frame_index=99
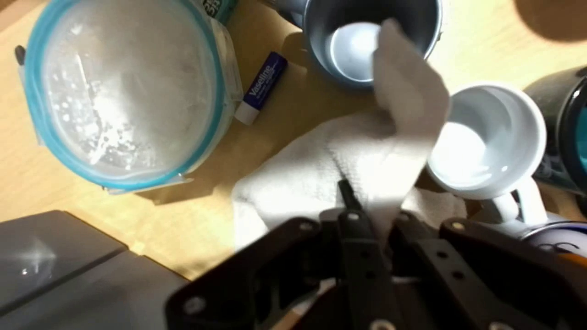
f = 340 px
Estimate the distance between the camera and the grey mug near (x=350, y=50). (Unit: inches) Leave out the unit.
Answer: 12
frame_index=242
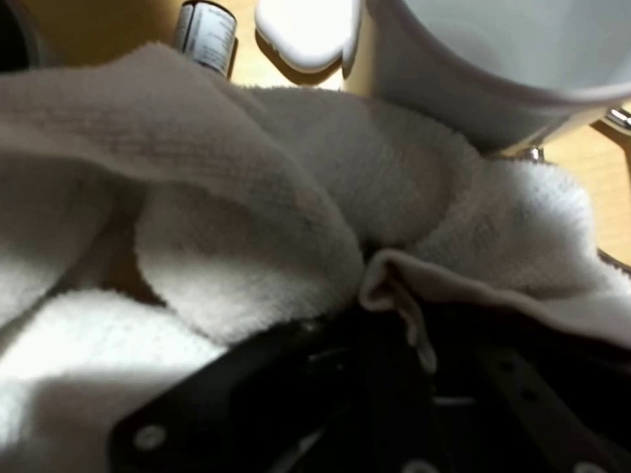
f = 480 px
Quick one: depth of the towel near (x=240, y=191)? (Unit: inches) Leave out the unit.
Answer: 4
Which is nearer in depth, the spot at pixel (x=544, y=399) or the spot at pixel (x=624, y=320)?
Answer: spot at pixel (x=544, y=399)
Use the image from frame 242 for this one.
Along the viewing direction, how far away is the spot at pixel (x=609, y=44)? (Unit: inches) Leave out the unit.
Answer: 6
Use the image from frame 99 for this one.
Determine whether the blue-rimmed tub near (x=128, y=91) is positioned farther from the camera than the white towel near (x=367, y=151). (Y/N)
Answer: Y
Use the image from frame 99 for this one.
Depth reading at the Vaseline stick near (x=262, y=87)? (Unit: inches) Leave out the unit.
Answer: 12
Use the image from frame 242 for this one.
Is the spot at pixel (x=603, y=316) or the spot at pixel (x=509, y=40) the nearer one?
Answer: spot at pixel (x=603, y=316)
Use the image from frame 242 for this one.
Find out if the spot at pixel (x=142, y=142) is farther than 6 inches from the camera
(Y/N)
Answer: N
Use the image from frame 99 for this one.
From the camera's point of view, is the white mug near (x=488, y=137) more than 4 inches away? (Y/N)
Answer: Y
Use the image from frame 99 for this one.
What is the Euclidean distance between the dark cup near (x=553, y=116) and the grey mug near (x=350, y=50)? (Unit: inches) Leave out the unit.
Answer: 6
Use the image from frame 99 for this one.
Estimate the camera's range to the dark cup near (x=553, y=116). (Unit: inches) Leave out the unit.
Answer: 9
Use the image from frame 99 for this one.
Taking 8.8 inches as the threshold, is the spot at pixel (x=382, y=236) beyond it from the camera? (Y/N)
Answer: N
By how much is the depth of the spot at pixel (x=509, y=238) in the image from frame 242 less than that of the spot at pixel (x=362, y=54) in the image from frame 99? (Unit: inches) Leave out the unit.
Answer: 7
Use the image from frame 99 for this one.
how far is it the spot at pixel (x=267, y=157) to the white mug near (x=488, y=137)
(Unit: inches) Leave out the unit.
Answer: 8
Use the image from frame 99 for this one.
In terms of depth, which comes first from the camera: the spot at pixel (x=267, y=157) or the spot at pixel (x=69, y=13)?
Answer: spot at pixel (x=69, y=13)
